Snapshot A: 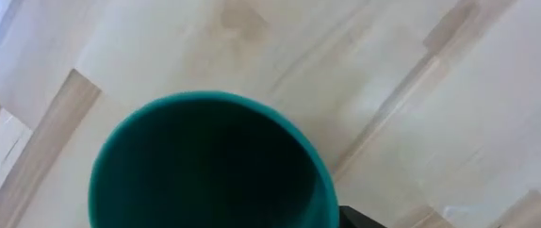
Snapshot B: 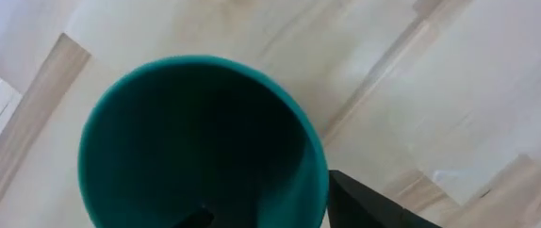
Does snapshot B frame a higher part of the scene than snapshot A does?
no

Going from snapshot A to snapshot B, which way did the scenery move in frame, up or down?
up

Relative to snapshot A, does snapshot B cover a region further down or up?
down

